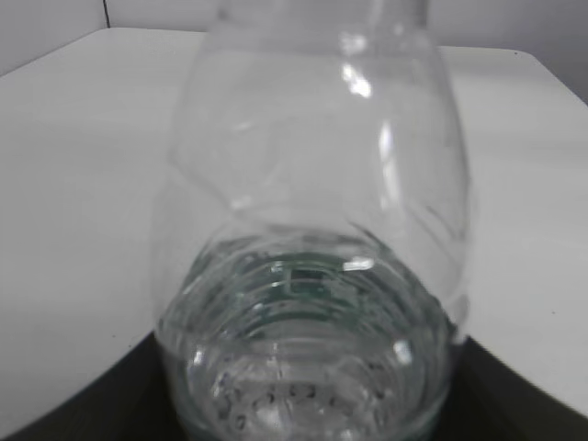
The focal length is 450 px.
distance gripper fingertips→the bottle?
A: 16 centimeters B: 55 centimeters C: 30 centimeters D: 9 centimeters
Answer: A: 16 centimeters
